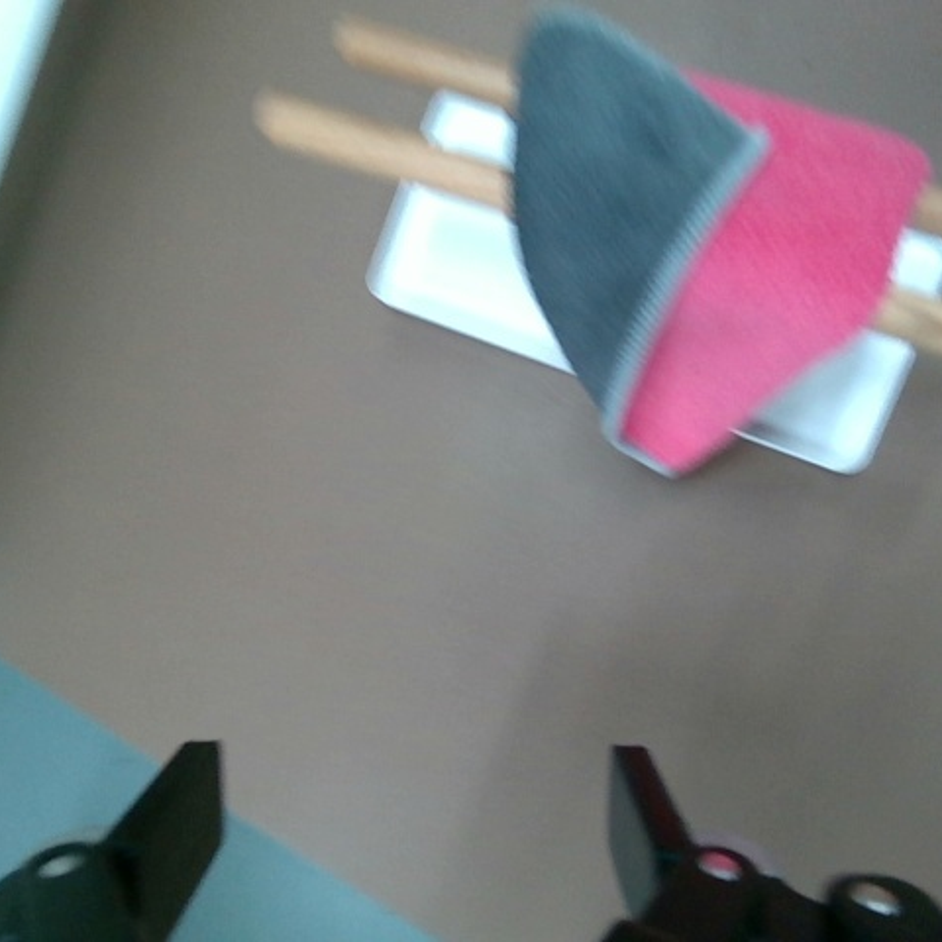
How far is it from the fingertips to the grey cloth near x=630, y=165?
A: 3.1 inches B: 6.4 inches C: 13.4 inches
=> B
